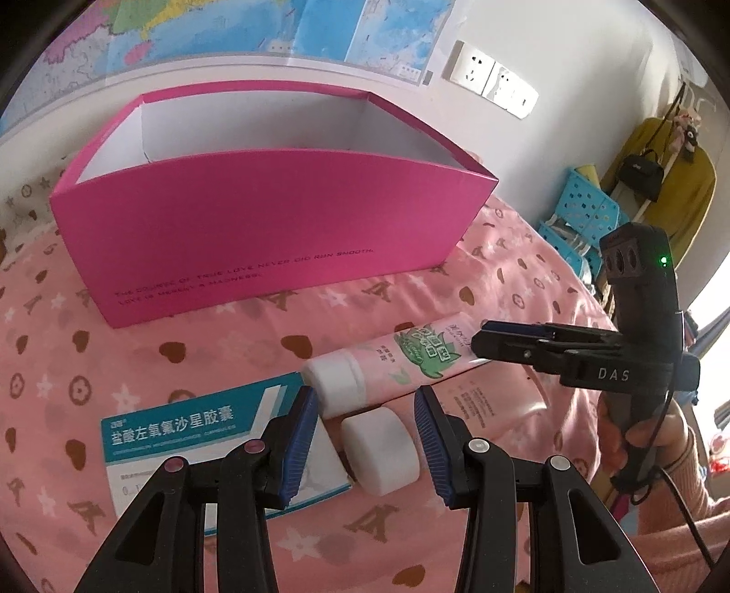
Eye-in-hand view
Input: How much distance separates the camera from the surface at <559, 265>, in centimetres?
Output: ~37 centimetres
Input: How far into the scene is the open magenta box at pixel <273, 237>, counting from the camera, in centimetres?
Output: ~15 centimetres
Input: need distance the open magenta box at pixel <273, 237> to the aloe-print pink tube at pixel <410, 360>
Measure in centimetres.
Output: ~10 centimetres
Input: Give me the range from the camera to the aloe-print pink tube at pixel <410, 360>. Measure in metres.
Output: ~0.15 metres
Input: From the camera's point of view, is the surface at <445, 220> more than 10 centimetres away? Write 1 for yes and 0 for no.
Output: 1
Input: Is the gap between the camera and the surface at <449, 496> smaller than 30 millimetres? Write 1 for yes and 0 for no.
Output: 0
